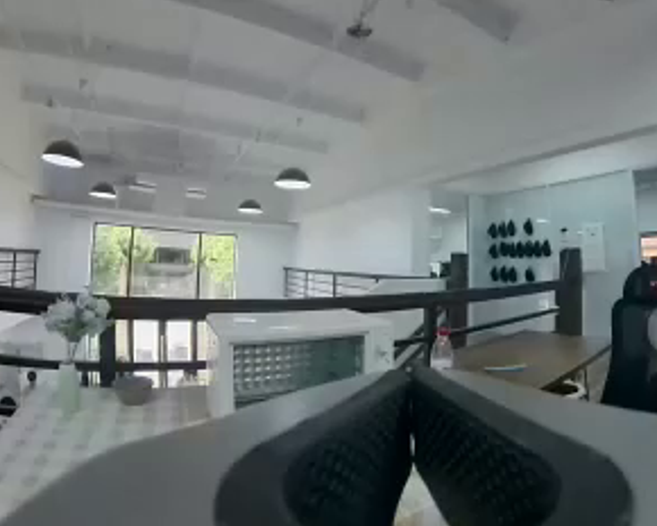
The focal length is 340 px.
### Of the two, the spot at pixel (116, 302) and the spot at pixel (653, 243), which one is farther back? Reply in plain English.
When the spot at pixel (116, 302) and the spot at pixel (653, 243) are compared by camera distance, the farther is the spot at pixel (653, 243).

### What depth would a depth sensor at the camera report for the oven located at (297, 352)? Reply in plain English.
From the viewpoint of this photo, the oven located at (297, 352) is 1.00 metres away.

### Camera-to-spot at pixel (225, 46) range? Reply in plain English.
The distance between the lens and the spot at pixel (225, 46) is 3.67 metres.

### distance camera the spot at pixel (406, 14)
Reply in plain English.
Measured from the camera, the spot at pixel (406, 14) is 2.78 metres away.

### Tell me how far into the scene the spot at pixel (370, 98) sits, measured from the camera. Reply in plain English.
Seen from the camera, the spot at pixel (370, 98) lies at a depth of 4.69 metres.

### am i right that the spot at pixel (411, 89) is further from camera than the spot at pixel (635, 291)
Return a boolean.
true

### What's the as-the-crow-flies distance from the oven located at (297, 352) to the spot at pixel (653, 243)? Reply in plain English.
The straight-line distance between the oven located at (297, 352) and the spot at pixel (653, 243) is 5.21 metres.

